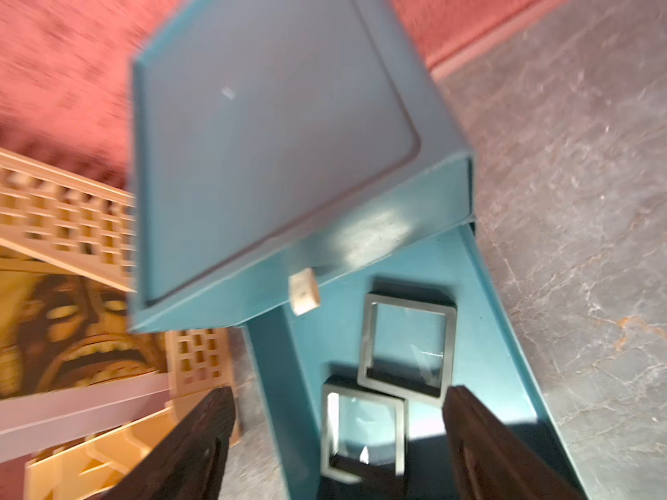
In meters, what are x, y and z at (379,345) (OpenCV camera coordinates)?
(0.039, 0.077, 0.244)

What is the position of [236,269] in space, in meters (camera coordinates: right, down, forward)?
(-0.045, 0.008, 0.131)

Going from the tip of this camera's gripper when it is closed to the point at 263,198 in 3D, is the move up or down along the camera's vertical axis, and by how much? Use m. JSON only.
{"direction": "up", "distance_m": 0.072}

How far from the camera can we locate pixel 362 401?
24.2 cm

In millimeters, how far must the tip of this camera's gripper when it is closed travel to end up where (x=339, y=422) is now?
184

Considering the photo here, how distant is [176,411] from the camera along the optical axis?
31.2cm

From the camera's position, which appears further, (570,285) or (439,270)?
(570,285)

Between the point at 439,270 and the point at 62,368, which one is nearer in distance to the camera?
the point at 439,270

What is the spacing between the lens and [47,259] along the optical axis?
0.905ft

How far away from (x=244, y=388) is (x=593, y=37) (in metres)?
0.546

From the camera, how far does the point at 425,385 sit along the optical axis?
22.6 centimetres

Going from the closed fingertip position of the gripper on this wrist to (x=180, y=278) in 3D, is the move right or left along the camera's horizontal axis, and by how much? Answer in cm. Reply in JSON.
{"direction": "left", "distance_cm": 8.2}

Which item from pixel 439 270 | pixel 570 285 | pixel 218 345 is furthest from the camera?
pixel 218 345

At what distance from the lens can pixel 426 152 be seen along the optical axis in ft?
0.320

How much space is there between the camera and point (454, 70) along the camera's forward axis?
13.13 inches

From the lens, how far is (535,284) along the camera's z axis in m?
0.262

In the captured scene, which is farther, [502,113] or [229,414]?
[502,113]

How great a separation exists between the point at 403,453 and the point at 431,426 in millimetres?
32

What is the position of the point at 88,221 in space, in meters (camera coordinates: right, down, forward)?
(-0.284, -0.031, 0.322)

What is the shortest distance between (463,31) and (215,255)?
382 mm

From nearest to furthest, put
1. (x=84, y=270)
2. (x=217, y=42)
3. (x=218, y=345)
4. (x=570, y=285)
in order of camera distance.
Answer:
(x=217, y=42), (x=570, y=285), (x=84, y=270), (x=218, y=345)

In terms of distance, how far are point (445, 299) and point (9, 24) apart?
1.328 ft

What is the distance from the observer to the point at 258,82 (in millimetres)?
148

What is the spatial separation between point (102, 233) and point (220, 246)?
290 millimetres

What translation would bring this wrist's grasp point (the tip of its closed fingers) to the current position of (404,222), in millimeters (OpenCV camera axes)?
(33, -61, 37)

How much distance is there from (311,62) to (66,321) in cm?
33.2

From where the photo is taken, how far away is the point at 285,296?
0.189 m
